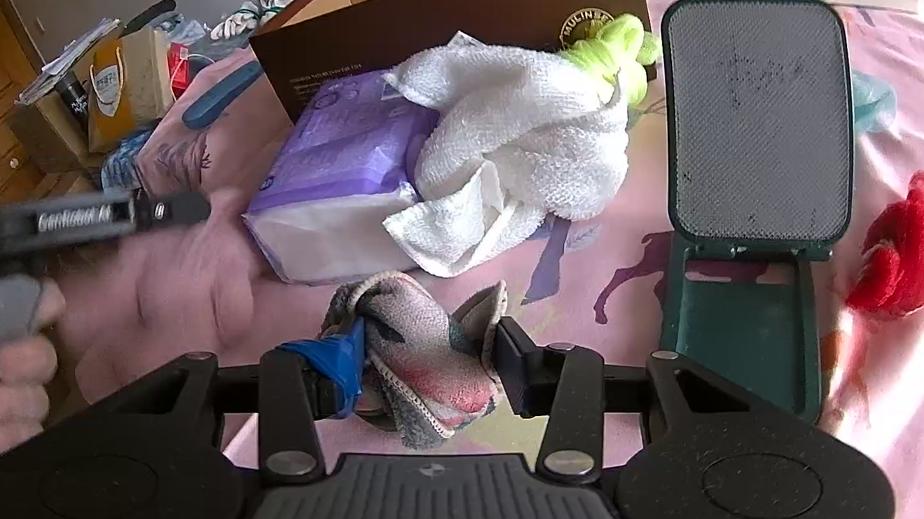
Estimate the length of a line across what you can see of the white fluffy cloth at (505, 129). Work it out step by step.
Real span: about 10.2 cm
Endpoints: (504, 249), (506, 47)
Apparent span = sqrt((506 - 504)^2 + (249 - 47)^2) = 202 px
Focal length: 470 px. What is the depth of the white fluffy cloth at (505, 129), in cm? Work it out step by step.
Distance = focal length * real span / apparent span = 470 * 10.2 / 202 = 23.7 cm
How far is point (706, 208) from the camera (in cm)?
14.1
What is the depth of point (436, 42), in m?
0.324
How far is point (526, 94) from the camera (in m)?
0.210
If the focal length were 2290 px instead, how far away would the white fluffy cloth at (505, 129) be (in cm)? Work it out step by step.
Distance = focal length * real span / apparent span = 2290 * 10.2 / 202 = 115.6 cm
